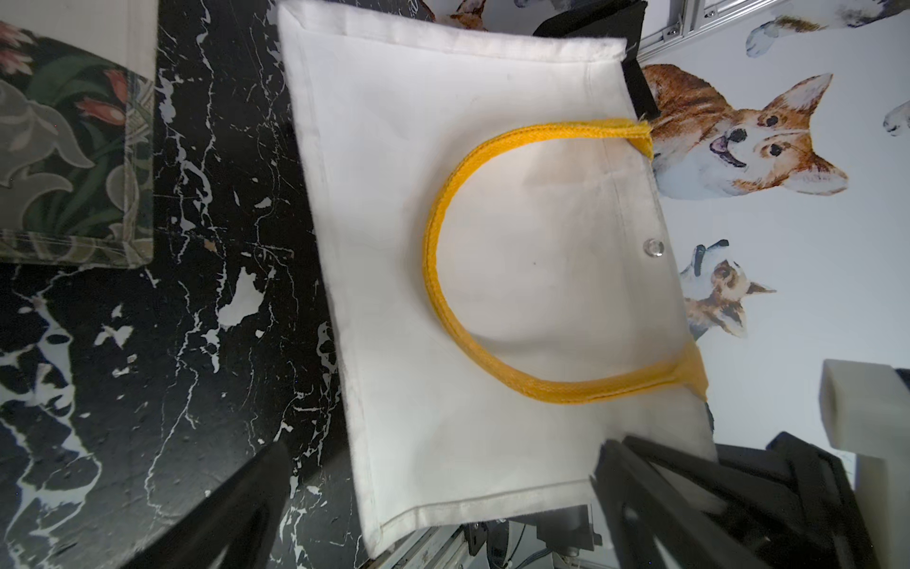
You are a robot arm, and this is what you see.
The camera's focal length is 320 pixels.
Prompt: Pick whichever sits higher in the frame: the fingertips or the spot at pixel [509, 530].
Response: In the frame, the fingertips appear higher than the spot at pixel [509, 530].

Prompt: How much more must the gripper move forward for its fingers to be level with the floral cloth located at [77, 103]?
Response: About 117 millimetres, forward only.

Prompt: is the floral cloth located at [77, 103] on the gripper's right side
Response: No

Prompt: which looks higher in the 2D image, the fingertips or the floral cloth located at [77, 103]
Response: The floral cloth located at [77, 103] is higher in the 2D image.

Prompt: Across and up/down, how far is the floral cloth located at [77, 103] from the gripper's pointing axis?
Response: Move the gripper 184 millimetres to the left and 89 millimetres up.

